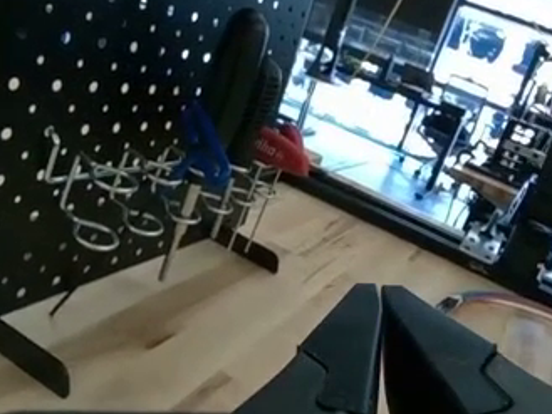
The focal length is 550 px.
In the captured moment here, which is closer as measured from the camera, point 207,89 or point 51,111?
point 51,111

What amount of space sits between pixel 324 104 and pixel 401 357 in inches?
139.39

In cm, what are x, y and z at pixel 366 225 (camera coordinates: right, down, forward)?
(10.6, 2.2, 62.6)

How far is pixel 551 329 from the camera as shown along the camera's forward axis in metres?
0.517

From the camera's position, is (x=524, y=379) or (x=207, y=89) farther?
(x=207, y=89)

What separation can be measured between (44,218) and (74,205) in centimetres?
1.9

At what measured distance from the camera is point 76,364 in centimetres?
31.5

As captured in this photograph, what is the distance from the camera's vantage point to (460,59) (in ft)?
10.503

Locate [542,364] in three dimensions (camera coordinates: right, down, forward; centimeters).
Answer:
(23.2, 13.7, 44.8)

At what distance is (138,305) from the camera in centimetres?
37.9

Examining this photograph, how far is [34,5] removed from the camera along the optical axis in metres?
0.264

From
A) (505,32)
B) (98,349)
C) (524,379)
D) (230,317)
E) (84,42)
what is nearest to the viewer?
(524,379)

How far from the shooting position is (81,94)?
0.997 feet

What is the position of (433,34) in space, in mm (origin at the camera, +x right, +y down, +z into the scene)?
(958, -1045, 3220)

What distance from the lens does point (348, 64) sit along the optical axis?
342.5cm

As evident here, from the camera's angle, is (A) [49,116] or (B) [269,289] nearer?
(A) [49,116]

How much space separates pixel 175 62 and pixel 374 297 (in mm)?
285

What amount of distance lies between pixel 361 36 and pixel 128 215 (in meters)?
3.263

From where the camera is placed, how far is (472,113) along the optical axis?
3059mm

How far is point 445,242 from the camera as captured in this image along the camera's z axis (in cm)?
62.5

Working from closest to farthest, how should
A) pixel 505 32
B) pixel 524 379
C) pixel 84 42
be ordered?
pixel 524 379 < pixel 84 42 < pixel 505 32

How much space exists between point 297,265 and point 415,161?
2.907 m

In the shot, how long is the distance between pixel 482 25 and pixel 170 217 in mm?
3202
